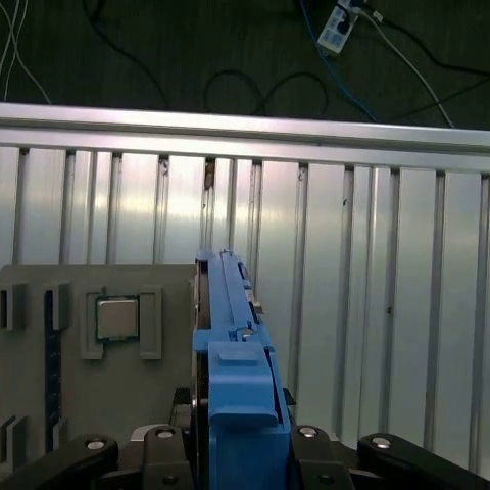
Operator: If I'm facing the camera, should I look to my right or left of the small silver chip near <117, 322> to find the power strip?
a) left b) right
Robot: a
Operator: Between the small silver chip near <117, 322> and the power strip, which would max() with key set to pixel x return, the power strip or the small silver chip near <117, 322>?
a) the small silver chip b) the power strip
Robot: b
Operator: A caption banner slides in from one edge of the photo. From which edge, top or bottom, must it come to cover the small silver chip near <117, 322> before the power strip?
a) bottom b) top
Robot: a
Operator: Would the small silver chip near <117, 322> need a longer hook than the power strip to pull it in to the camera?
a) no b) yes
Robot: a
